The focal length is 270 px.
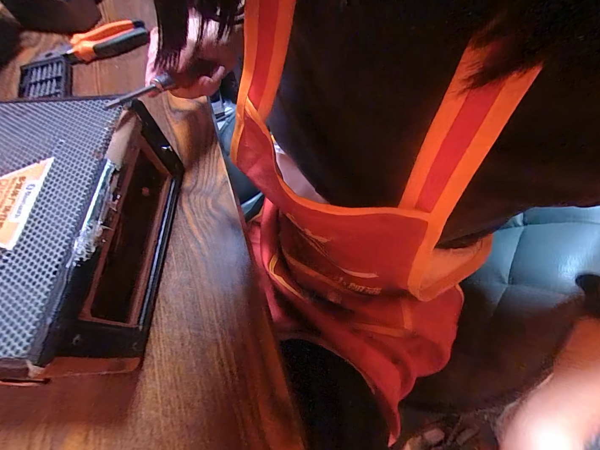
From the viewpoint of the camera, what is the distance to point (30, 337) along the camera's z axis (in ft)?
0.479

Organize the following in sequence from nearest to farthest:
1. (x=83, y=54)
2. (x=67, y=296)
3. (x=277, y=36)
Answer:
1. (x=67, y=296)
2. (x=277, y=36)
3. (x=83, y=54)

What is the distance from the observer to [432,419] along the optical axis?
624 mm

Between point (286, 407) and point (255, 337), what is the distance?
5.6cm

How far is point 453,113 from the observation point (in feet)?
0.465

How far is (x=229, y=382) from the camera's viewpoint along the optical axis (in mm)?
216

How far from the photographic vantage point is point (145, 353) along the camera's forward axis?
0.744 feet

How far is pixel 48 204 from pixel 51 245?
0.032 m

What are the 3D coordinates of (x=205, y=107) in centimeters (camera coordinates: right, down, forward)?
(-12.2, -15.2, 35.2)

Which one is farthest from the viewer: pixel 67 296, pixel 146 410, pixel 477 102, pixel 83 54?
pixel 83 54

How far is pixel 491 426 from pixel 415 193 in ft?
2.405

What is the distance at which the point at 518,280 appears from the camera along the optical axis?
41.5cm

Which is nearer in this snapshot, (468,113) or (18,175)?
(468,113)

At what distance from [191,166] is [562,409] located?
415 mm

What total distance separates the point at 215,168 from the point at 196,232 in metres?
0.080

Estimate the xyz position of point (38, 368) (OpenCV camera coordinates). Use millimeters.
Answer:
(-135, 74, 142)

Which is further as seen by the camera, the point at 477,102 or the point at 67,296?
the point at 67,296

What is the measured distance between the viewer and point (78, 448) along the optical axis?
0.201 m

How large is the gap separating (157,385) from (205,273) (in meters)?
0.094

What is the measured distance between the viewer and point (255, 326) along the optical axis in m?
0.234

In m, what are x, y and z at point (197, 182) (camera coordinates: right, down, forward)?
(-0.114, -0.048, 0.303)

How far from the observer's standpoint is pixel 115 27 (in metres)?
0.403

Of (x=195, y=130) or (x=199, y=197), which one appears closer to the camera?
(x=199, y=197)
